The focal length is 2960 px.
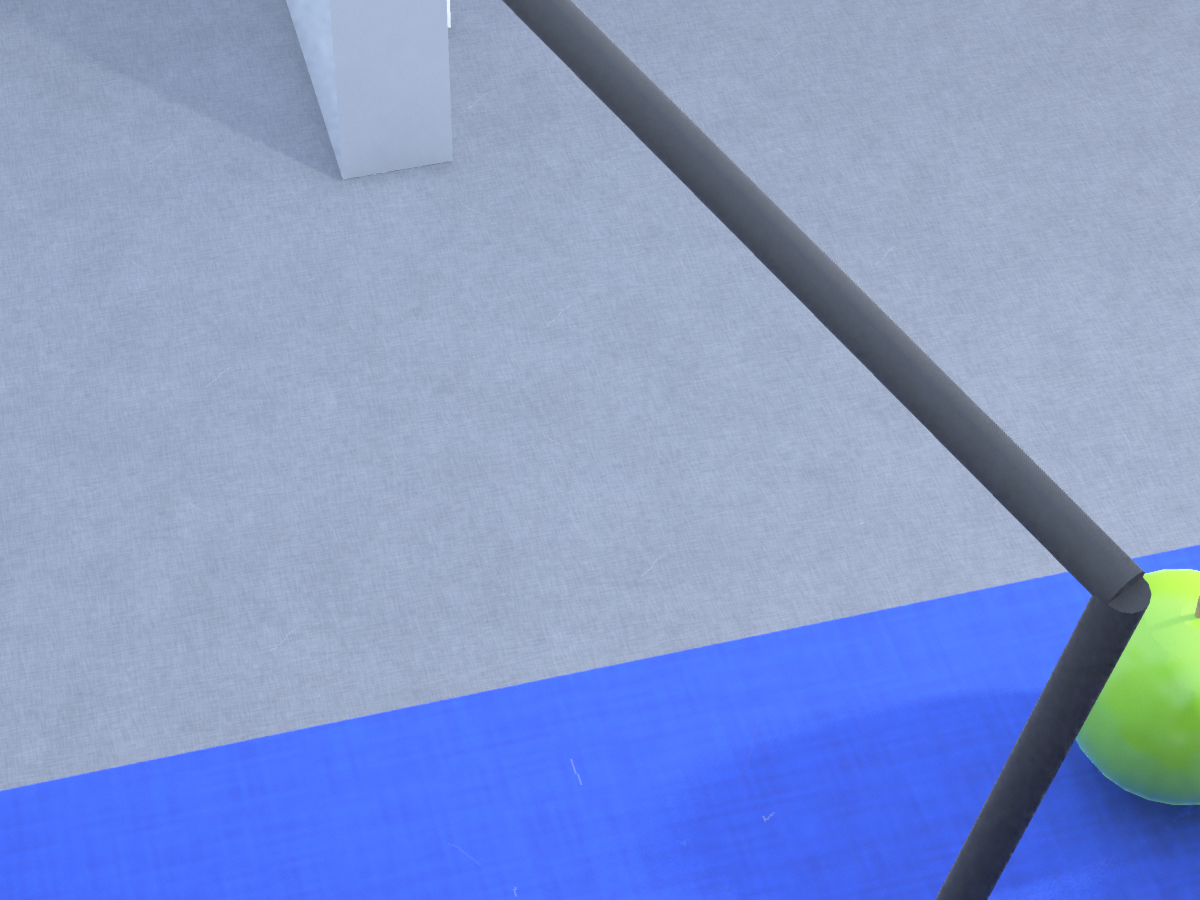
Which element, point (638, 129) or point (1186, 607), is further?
point (1186, 607)

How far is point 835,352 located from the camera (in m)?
2.452

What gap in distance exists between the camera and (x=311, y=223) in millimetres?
2557

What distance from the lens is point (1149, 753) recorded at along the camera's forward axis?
3.120ft

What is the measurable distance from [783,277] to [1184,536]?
1.684 meters

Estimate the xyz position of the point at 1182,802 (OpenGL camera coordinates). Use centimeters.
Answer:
(19.1, -11.5, -96.9)

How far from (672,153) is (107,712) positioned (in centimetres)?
156.1

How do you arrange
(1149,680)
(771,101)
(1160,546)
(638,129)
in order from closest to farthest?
(638,129) → (1149,680) → (1160,546) → (771,101)

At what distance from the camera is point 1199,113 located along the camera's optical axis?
8.748ft

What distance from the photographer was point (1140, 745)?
95.1 centimetres

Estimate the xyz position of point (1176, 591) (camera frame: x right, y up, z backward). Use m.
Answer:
(0.187, -0.046, -0.963)

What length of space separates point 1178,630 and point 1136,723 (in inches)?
1.29

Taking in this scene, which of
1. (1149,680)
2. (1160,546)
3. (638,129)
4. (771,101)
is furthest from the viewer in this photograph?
(771,101)

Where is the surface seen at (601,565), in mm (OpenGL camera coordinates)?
(1, -89, -2288)

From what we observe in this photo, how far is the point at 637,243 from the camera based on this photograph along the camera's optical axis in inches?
100.08

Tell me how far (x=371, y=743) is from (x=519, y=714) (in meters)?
0.052

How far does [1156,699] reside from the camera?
94.5 cm

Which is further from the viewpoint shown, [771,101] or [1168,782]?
[771,101]

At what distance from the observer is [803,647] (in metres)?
1.038

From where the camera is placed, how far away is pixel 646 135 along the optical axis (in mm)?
699

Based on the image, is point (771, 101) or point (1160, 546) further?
point (771, 101)

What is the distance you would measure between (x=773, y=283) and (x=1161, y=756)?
1578 millimetres

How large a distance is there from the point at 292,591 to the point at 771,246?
1615mm
